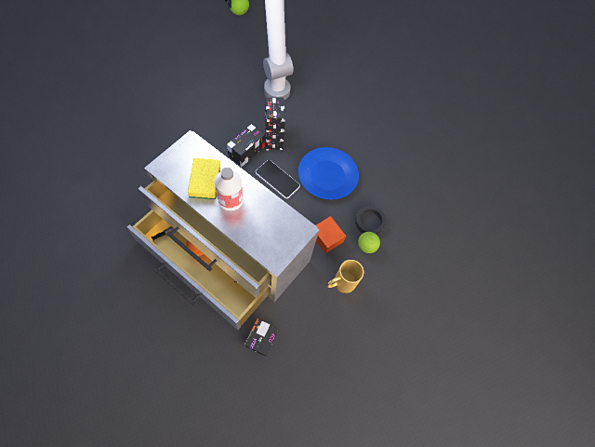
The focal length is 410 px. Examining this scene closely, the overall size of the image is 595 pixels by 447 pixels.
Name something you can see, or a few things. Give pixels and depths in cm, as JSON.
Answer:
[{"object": "plate", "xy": [328, 173], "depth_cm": 147.5}, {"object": "sponge", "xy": [204, 178], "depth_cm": 111.6}, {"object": "box", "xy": [261, 337], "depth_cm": 119.3}]

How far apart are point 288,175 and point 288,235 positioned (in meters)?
0.412

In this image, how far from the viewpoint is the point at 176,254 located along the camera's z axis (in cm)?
128.7

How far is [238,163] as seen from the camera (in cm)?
145.9

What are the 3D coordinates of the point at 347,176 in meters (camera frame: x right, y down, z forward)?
(0.177, -0.167, 1.473)

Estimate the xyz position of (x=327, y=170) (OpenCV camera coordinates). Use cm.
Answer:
(10.8, -18.8, 148.0)

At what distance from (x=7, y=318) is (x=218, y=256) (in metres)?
0.663

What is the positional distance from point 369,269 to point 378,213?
0.199m

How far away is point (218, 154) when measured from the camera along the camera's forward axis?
3.883 feet

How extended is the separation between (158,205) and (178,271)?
194mm

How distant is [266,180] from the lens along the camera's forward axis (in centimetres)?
143.9

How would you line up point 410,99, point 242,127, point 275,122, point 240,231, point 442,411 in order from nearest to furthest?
point 240,231 → point 442,411 → point 275,122 → point 242,127 → point 410,99

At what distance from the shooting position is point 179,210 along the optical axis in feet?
4.014

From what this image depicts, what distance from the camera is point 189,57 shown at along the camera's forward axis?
5.452ft

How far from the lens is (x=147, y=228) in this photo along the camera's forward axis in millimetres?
1294

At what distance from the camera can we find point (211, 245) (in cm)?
108.4

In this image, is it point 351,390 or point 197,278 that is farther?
point 197,278

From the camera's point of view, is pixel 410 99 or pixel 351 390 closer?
pixel 351 390
